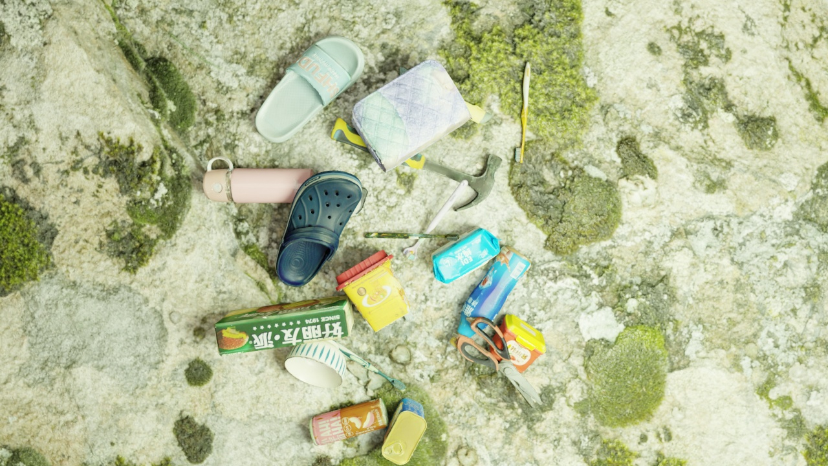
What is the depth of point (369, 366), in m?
1.160
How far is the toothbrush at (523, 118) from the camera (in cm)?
113.7
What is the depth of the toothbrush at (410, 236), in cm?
112.4
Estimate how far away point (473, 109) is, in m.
1.119
